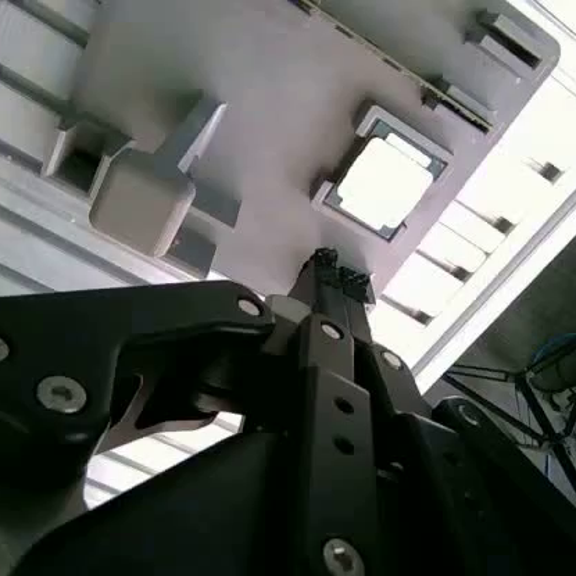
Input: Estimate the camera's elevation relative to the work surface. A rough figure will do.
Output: 327 mm
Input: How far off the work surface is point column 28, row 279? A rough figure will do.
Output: 0 mm
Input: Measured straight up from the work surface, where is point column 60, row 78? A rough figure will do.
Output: 0 mm
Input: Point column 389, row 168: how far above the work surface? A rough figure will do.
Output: 22 mm
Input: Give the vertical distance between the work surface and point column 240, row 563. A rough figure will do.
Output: 287 mm
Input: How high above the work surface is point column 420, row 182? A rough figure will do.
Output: 23 mm
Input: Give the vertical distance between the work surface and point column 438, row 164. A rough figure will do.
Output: 19 mm
